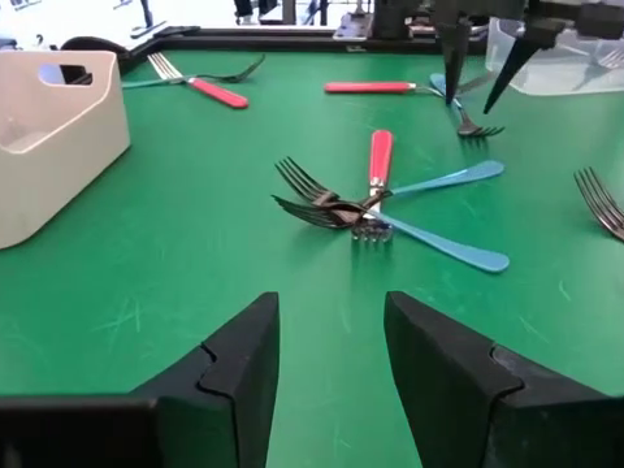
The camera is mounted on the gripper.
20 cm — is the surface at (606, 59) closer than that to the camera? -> No.
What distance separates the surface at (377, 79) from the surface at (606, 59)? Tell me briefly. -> The distance from the surface at (377, 79) to the surface at (606, 59) is 24.3 cm.
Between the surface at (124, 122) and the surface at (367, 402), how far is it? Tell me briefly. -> The distance from the surface at (367, 402) to the surface at (124, 122) is 32.6 cm.
